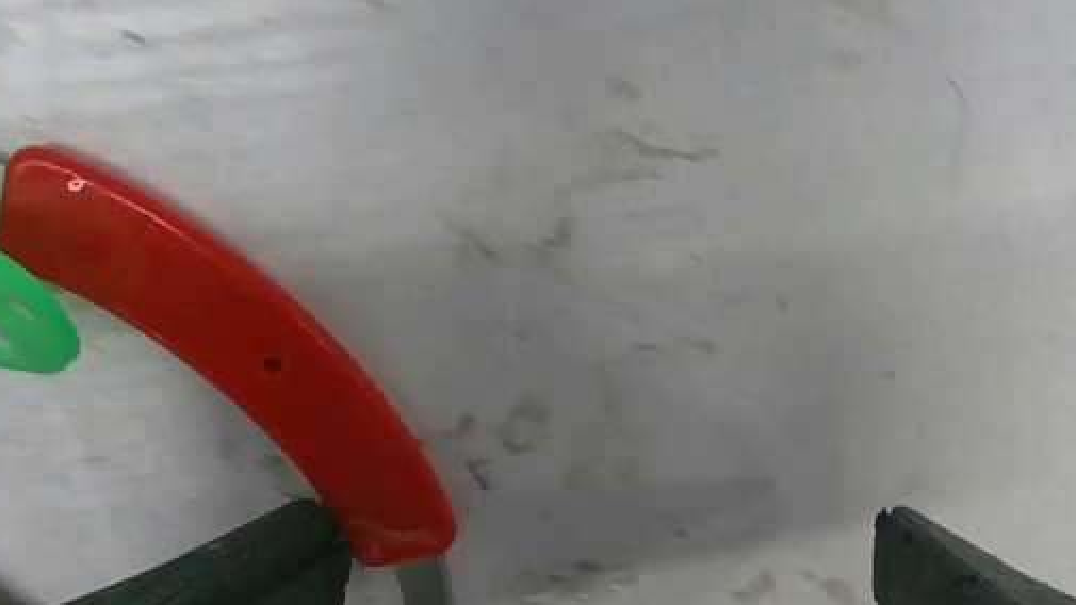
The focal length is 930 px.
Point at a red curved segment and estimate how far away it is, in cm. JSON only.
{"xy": [90, 233], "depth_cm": 12.4}
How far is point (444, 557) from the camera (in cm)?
15.8
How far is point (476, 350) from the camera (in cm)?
14.5
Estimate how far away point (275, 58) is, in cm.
12.4
